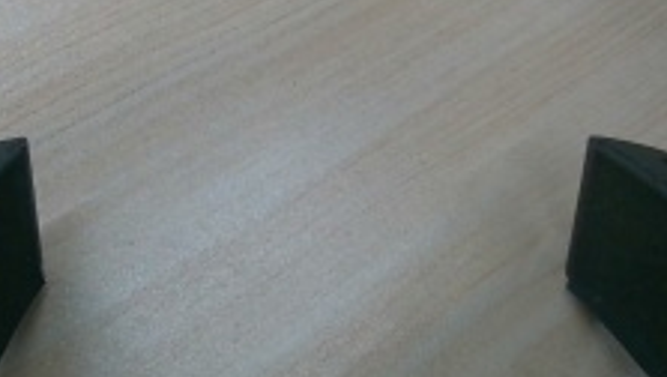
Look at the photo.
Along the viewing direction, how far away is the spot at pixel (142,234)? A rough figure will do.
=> Roughly 0.10 m.
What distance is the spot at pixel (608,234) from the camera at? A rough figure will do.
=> Roughly 0.09 m.
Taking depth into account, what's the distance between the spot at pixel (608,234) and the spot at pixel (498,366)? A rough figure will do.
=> Roughly 0.03 m.
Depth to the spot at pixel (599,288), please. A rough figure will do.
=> Roughly 0.09 m.
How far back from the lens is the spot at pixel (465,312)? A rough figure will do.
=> Roughly 0.10 m.
